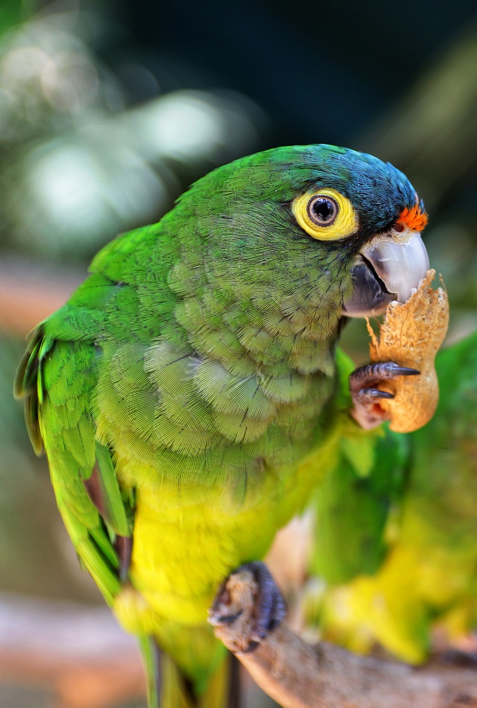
Input: Length of the straight line joining point (397, 308) and the peanut shell @ (413, 351)? No need to be exact.
Output: 0.01 m
Input: At what distance from the camera does the peanut shell @ (413, 351) appear? No need to be exact.
Output: 0.18 m
Input: Determine whether point (398, 213) or point (412, 582) is closer to the camera.
Output: Point (398, 213)
Input: Let me know the depth of the green parrot @ (215, 387). No need to be exact.
Output: 0.19 m
